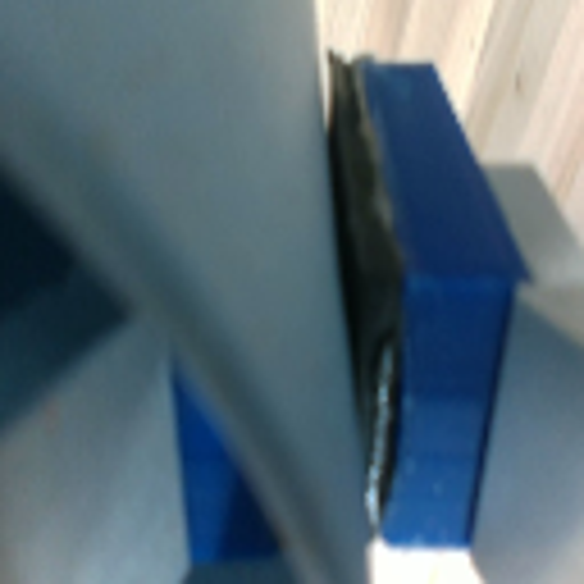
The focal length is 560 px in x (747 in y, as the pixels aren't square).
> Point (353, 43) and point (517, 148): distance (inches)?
Approximately 6.8 in.
